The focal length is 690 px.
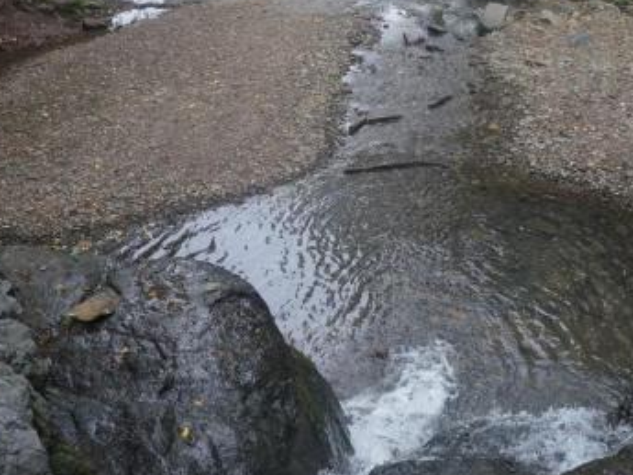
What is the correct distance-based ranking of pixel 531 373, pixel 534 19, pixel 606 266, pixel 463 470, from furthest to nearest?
pixel 534 19, pixel 606 266, pixel 531 373, pixel 463 470

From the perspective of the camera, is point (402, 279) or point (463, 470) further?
point (402, 279)

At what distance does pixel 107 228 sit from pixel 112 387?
427 cm

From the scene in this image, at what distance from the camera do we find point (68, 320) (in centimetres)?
667

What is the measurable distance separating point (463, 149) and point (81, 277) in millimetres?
6908

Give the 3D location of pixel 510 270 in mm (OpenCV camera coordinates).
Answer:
(2591, 440, 9006)

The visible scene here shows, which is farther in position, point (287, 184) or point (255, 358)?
point (287, 184)

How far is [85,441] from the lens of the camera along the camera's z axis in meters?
5.75

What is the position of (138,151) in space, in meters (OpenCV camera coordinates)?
(-2.89, -1.42, 11.58)

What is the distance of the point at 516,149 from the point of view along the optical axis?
1145cm

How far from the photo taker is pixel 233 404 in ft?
20.2

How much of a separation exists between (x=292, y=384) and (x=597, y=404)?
3.20 m

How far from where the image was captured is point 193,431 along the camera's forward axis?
596 cm

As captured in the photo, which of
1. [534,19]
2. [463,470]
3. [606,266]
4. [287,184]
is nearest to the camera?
[463,470]

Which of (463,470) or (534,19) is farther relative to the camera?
(534,19)

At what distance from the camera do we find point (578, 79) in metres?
12.8

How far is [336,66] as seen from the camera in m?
14.5

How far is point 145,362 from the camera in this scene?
20.8 ft

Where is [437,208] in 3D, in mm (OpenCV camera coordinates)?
(1851, -448, 10387)

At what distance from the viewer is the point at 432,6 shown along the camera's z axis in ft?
59.1

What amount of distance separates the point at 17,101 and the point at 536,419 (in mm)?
10819

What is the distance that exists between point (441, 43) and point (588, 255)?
8175mm

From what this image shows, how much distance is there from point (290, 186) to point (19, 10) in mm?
9887
